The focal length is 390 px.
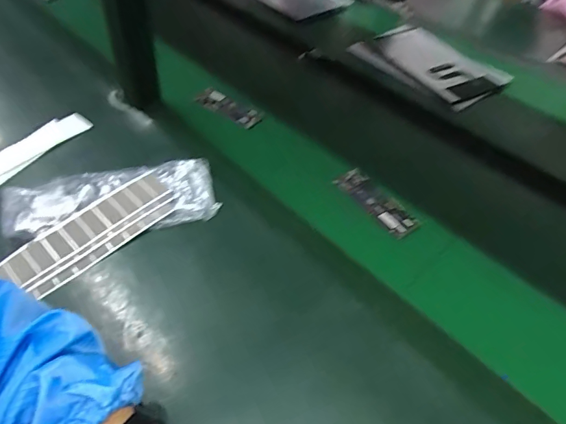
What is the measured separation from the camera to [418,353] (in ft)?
1.291

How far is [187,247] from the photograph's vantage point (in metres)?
0.475

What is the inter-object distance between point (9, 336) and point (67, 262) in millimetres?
144

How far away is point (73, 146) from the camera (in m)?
0.575

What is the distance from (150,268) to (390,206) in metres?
0.317

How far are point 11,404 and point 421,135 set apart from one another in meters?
0.715

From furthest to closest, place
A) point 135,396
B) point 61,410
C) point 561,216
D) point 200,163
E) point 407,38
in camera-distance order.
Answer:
point 407,38 → point 561,216 → point 200,163 → point 135,396 → point 61,410

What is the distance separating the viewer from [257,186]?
51.3 centimetres

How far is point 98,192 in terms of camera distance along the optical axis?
49.3 cm

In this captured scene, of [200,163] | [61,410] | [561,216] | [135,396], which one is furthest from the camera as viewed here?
[561,216]

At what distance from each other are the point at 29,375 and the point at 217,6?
104.3 cm

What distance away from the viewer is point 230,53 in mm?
1274

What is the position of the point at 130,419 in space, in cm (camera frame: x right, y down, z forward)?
(-11.2, 15.3, 28.5)

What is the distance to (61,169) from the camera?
1.896ft

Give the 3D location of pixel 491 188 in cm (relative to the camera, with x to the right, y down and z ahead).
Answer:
(37.4, -4.3, 72.7)

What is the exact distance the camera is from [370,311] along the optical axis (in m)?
0.423

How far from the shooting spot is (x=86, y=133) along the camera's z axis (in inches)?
22.83

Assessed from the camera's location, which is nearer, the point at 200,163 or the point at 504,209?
the point at 200,163

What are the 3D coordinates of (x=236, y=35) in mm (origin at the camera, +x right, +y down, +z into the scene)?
(-144, -542, 1205)

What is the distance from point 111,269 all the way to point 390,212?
355 millimetres

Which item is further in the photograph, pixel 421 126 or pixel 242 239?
pixel 421 126

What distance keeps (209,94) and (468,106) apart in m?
0.462
